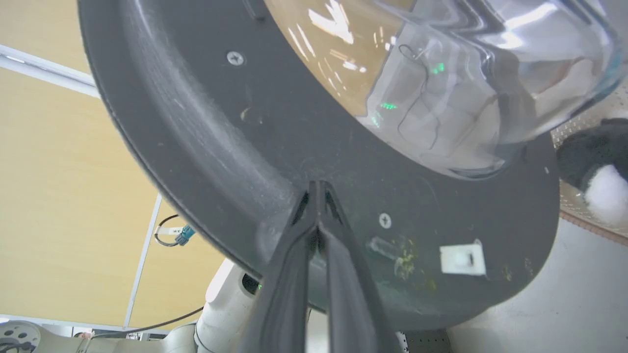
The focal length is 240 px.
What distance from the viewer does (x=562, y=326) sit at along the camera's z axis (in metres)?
0.388

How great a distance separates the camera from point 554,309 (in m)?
0.404

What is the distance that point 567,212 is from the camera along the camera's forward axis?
1.106ft

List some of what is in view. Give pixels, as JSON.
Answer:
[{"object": "washing machine door", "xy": [221, 123]}]

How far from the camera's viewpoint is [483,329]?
0.504m

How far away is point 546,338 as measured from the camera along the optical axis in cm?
40.0

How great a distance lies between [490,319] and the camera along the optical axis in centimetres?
49.8

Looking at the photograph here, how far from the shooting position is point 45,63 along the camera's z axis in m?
0.525

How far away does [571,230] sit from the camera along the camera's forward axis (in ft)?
1.355
